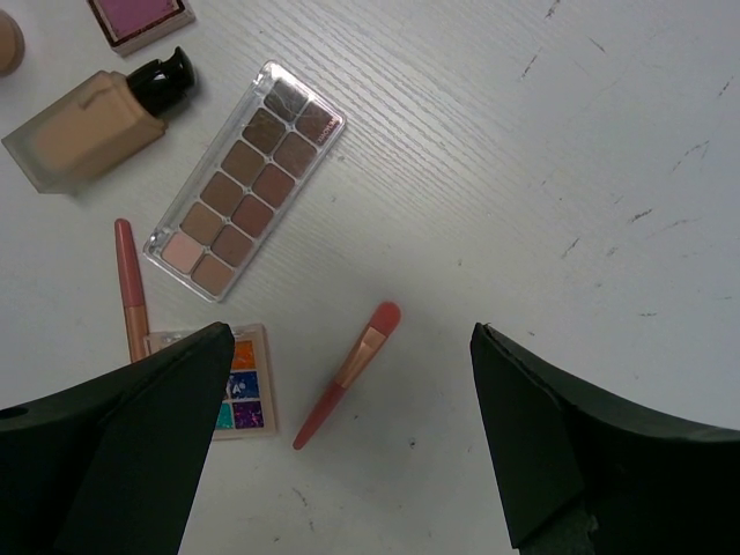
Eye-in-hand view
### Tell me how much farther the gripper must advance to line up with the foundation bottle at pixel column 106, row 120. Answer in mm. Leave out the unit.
122

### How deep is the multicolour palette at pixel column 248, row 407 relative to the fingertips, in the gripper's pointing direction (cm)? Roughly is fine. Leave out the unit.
4

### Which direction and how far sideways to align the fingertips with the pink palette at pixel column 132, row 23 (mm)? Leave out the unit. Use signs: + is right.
-120

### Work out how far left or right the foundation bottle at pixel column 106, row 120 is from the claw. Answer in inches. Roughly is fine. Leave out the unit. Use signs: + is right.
-5

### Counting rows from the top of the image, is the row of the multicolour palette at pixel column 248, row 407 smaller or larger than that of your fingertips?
Larger.

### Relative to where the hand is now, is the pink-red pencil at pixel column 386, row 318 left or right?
right

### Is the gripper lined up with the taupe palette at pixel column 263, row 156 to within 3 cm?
No.

